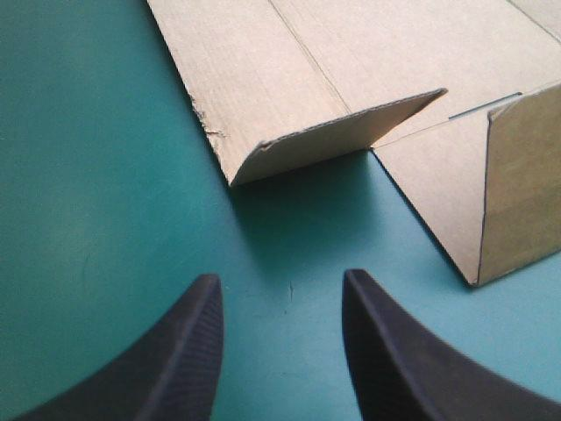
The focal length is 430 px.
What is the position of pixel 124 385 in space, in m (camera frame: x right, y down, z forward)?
(-0.024, 0.031, 0.069)

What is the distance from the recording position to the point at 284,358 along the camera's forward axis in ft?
0.68

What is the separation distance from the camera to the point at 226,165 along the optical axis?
270mm

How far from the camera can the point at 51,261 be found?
23.8 centimetres

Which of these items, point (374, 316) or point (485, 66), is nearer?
point (374, 316)

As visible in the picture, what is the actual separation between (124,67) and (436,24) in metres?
0.24

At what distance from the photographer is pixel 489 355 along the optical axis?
0.21 m

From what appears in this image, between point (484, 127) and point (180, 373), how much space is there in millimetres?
268

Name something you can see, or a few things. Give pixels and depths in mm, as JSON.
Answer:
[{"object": "teal-green cover", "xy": [88, 175], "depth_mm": 270}, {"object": "box", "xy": [351, 62], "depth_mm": 321}]

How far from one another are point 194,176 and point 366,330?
0.633ft

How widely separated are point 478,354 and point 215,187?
164 mm

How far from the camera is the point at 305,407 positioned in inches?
7.72

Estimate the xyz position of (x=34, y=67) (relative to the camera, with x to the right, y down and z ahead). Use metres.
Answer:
(-0.180, -0.090, 0.325)

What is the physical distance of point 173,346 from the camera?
3.17 inches

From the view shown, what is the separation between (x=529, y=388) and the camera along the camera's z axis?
0.20 meters

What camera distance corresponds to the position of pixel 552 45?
0.33 m

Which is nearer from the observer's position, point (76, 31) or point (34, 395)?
point (34, 395)
